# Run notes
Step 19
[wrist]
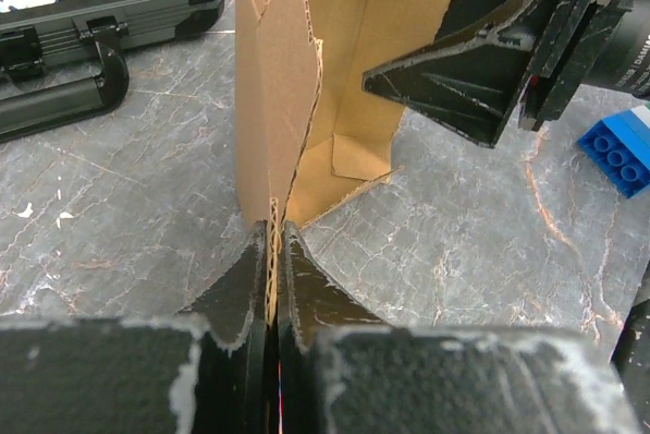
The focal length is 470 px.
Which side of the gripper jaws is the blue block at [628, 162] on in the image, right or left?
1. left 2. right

2. right

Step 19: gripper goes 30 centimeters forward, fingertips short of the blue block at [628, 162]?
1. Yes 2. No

2. No

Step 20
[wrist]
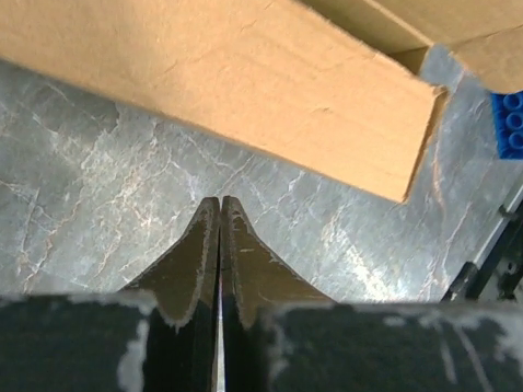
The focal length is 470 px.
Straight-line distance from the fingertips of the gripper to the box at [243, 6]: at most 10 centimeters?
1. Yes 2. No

1. Yes

